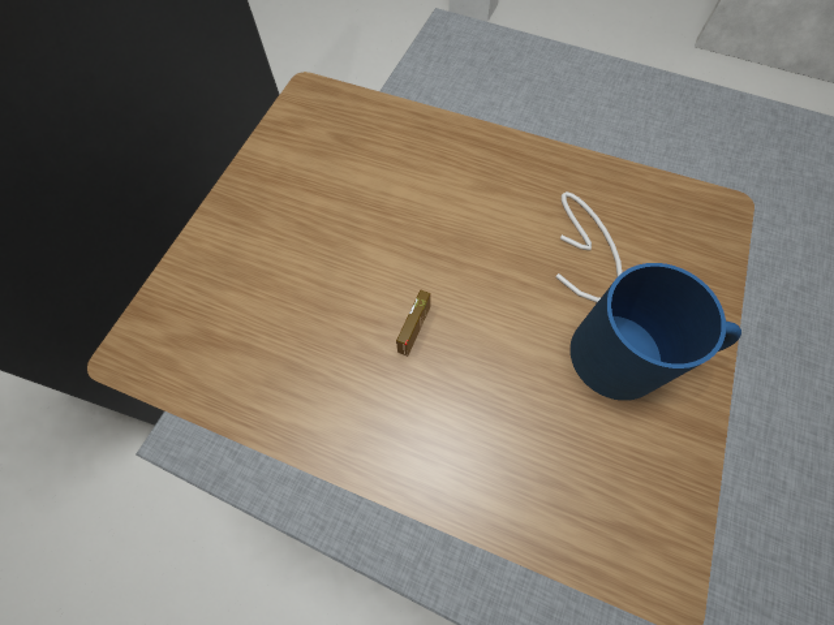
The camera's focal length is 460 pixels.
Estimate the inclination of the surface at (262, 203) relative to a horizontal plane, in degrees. about 0°
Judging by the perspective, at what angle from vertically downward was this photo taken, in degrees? about 24°
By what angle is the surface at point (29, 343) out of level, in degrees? about 90°
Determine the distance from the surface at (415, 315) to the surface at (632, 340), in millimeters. about 202 millimeters
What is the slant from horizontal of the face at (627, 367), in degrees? about 90°
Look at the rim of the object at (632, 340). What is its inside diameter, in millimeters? about 77 millimeters
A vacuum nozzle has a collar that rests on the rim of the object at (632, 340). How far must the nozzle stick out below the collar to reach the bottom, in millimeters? about 92 millimeters
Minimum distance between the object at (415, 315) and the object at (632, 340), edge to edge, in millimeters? about 134 millimeters
